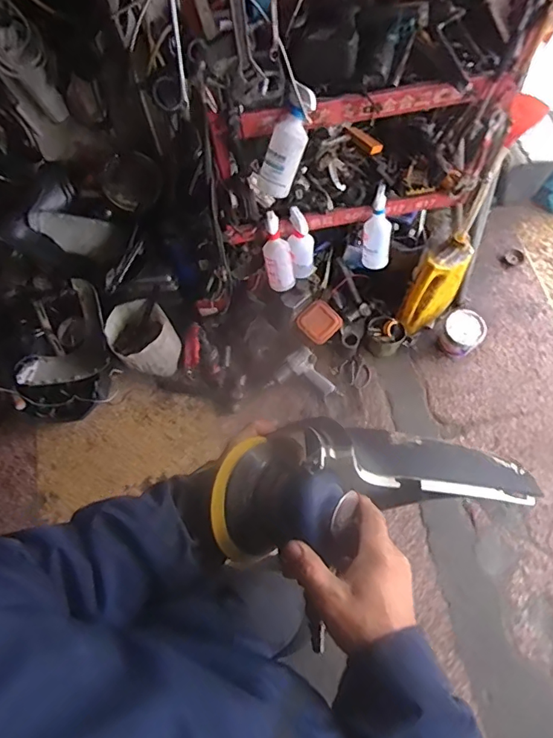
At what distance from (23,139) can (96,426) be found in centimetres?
84.4

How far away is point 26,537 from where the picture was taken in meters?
0.409

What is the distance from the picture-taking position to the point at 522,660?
1.235m

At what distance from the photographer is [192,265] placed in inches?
58.87

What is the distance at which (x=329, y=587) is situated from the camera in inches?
14.91

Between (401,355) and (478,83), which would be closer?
(478,83)

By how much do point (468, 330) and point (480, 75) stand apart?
0.715 m

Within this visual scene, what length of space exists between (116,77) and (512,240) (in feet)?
4.654

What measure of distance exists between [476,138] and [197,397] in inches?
41.34

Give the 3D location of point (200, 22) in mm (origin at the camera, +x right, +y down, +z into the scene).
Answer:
(-123, -562, 784)

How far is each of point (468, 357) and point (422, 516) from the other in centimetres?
54.5

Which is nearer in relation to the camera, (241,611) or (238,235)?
(241,611)

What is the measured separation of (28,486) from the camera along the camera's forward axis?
1.491 metres

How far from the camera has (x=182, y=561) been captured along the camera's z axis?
42.3cm

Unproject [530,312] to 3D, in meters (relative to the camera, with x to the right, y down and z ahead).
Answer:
(0.881, -0.195, 1.674)

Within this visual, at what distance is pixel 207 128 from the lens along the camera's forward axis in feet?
3.154

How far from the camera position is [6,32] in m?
1.082

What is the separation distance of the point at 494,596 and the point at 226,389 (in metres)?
0.968

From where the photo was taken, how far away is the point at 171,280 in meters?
1.525

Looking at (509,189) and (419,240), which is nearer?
(419,240)

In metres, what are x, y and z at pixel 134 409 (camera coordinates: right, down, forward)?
(-0.457, 0.132, 1.561)

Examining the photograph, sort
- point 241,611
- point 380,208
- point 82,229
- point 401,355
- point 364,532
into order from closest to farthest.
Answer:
1. point 364,532
2. point 241,611
3. point 380,208
4. point 82,229
5. point 401,355

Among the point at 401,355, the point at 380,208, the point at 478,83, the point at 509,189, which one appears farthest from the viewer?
the point at 509,189
